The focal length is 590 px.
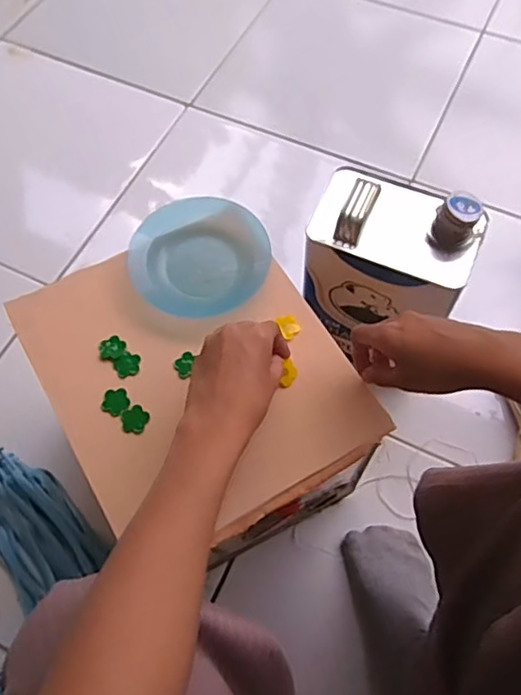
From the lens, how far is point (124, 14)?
3.657ft

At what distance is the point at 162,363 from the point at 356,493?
314 mm

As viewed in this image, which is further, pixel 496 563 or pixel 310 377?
pixel 310 377

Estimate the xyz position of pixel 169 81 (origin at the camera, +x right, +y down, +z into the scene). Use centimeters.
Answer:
(-18.3, -53.8, 118.2)

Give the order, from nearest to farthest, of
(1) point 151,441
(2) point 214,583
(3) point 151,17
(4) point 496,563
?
1. (4) point 496,563
2. (1) point 151,441
3. (2) point 214,583
4. (3) point 151,17

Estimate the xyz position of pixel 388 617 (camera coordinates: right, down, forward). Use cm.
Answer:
(13.3, 27.8, 62.4)

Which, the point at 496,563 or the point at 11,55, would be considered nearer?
the point at 496,563

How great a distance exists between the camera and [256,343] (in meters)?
0.43

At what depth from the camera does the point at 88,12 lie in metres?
1.10

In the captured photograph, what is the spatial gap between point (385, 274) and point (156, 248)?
0.22m

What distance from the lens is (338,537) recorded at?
683 mm

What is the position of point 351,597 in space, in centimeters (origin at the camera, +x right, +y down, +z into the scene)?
(9.9, 27.2, 66.0)

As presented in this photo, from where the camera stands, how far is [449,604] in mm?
496

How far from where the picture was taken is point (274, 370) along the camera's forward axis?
461 millimetres

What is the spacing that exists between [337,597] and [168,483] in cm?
39.4

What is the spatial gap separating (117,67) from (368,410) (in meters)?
0.97

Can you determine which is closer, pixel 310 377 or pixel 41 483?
pixel 310 377

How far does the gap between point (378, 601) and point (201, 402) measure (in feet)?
1.17

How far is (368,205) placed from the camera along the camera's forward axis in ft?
1.90

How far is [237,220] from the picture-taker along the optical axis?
56.5 centimetres

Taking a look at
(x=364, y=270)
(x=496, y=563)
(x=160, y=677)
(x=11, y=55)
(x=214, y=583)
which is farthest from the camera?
(x=11, y=55)

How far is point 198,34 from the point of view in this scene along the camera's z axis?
115.1 cm

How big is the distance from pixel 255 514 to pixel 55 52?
1.01 metres
